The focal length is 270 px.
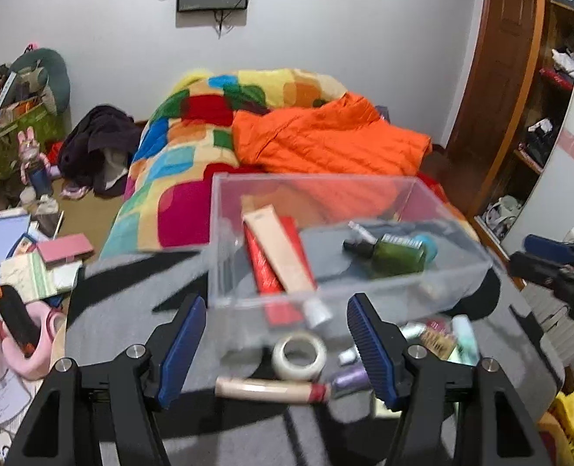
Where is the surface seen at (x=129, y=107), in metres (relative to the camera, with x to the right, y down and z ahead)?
(-1.001, -0.803, 1.361)

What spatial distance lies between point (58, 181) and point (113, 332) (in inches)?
39.77

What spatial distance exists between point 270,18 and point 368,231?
1564 millimetres

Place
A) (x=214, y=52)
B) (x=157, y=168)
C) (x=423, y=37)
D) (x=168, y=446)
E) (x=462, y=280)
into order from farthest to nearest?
1. (x=423, y=37)
2. (x=214, y=52)
3. (x=157, y=168)
4. (x=462, y=280)
5. (x=168, y=446)

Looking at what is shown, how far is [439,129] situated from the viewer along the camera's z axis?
2.102 metres

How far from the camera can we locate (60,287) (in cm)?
43.8

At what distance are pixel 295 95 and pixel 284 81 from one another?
2.50 inches

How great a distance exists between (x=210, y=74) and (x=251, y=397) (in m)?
1.700

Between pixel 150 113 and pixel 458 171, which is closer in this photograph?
pixel 150 113

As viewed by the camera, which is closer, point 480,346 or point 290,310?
point 290,310

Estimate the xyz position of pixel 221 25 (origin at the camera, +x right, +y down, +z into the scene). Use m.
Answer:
(-0.371, -1.213, 1.187)

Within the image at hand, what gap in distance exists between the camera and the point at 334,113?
2.069 feet

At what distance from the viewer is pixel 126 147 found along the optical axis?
71.5 cm

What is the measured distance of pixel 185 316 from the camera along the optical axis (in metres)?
0.091

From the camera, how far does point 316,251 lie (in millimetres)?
304

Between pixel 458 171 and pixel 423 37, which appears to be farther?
pixel 458 171

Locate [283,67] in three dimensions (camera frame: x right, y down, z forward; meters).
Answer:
(-0.012, -1.061, 1.481)

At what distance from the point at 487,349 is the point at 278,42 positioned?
1749 millimetres

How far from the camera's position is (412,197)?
0.331 m

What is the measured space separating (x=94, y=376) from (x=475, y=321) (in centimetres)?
33.4

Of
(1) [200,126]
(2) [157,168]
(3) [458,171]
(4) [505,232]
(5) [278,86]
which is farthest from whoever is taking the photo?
(3) [458,171]

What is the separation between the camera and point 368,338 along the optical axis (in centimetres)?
8.7

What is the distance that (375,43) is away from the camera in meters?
1.447
